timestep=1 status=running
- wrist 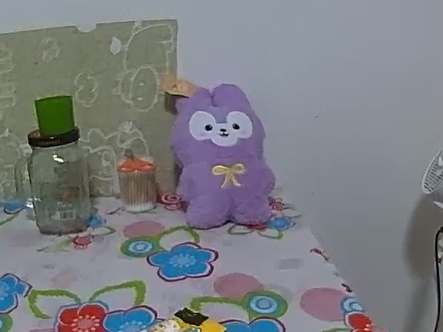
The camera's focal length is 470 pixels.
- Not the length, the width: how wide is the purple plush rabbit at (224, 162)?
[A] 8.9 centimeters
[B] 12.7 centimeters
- B
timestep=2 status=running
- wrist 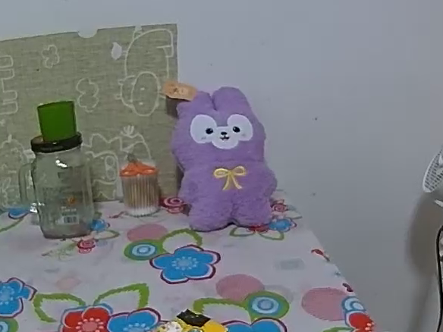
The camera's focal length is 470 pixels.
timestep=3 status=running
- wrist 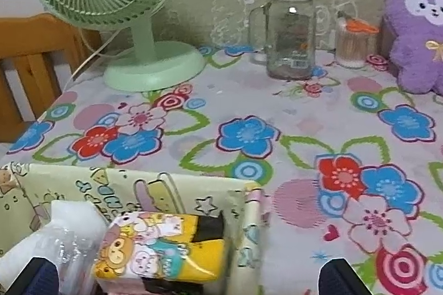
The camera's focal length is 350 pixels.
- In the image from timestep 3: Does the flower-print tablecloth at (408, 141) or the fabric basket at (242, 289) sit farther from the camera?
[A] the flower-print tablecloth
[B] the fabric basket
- A
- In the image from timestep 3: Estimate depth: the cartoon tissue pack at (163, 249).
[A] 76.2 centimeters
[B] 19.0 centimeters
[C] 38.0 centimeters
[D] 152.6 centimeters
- B
